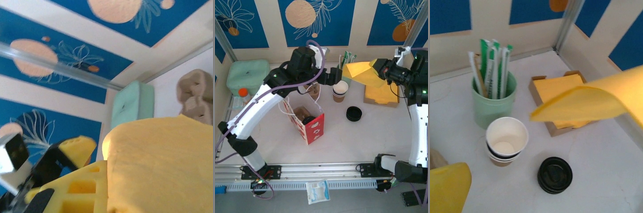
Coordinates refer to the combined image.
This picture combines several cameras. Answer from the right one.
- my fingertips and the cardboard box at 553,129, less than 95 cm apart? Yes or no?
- Yes
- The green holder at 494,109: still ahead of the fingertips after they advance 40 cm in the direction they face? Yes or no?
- No
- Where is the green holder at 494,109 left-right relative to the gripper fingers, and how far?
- 14.5 cm to the left
